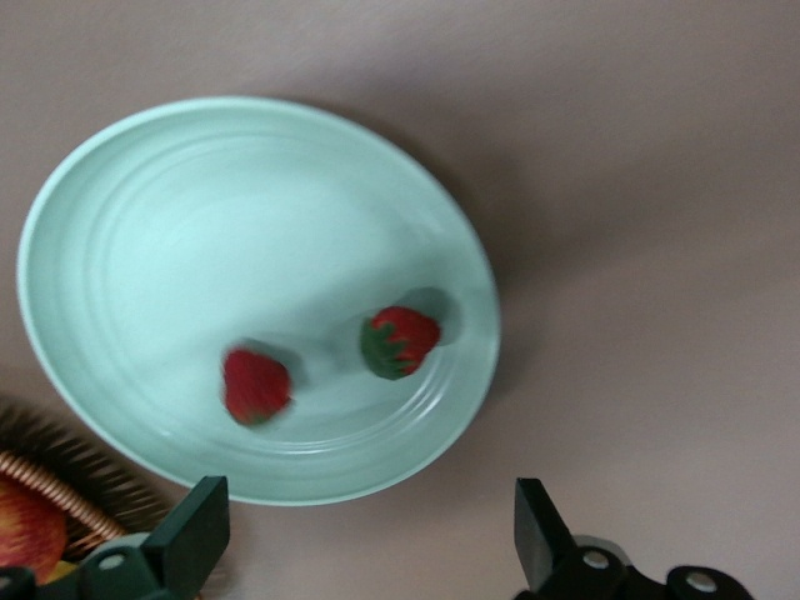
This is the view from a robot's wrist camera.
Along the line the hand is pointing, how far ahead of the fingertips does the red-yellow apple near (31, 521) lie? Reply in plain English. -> 7.0 cm more.
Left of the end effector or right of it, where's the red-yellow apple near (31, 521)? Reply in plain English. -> Left, I think.
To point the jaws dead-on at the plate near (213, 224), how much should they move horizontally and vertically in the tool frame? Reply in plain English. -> Approximately 7.1 cm left and 9.3 cm up.
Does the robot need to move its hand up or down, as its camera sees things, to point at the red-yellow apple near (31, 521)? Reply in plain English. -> Move down in the image.
